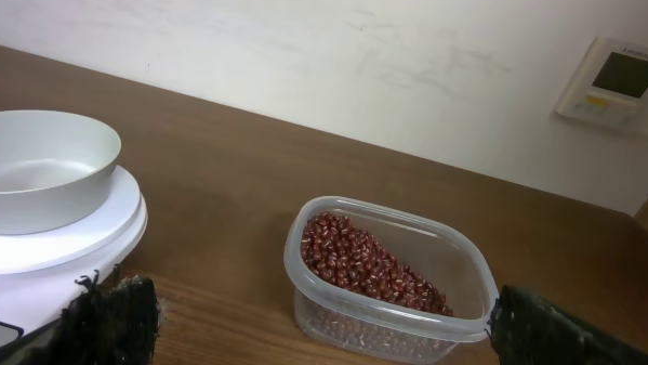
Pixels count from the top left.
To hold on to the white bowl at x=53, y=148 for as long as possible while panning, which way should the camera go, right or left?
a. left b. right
a

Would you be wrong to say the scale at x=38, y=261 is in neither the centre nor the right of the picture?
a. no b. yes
a

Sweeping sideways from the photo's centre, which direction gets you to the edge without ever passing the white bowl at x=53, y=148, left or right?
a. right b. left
a

